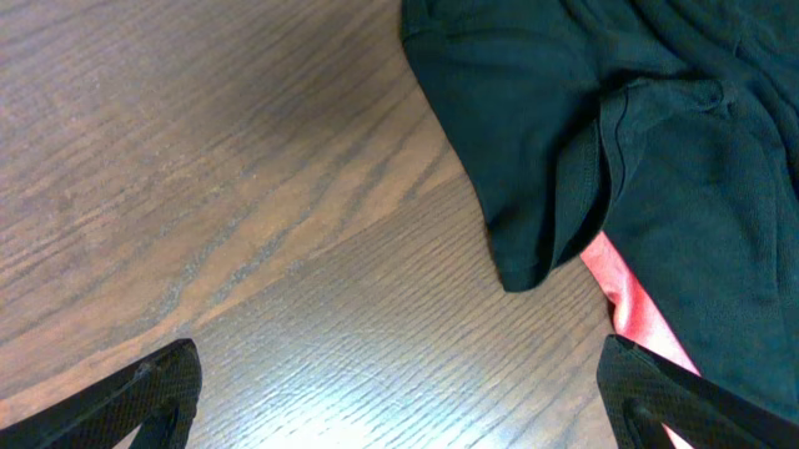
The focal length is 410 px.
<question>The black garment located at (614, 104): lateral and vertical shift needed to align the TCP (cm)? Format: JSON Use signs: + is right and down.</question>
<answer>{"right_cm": 12.7, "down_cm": -3.7}</answer>
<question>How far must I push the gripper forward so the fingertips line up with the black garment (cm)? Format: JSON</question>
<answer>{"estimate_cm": 17.2}</answer>
